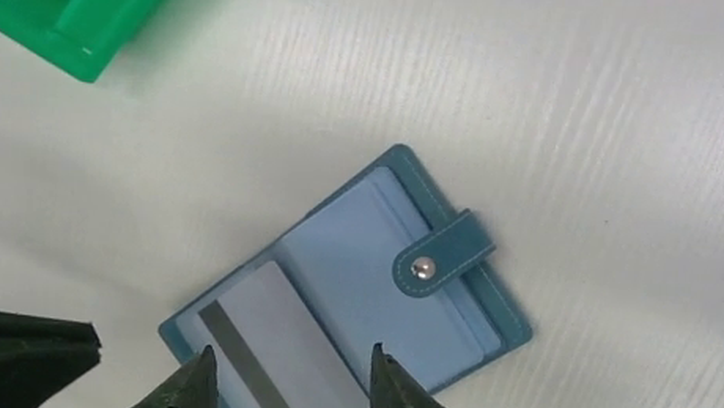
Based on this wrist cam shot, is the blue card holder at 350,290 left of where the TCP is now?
no
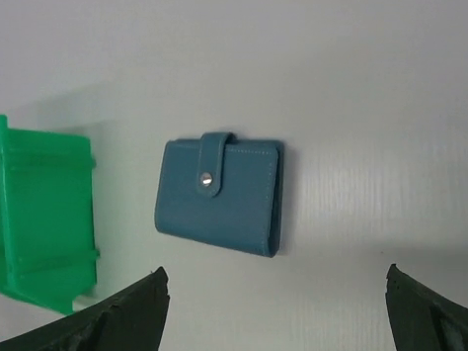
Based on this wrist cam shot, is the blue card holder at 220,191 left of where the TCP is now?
yes
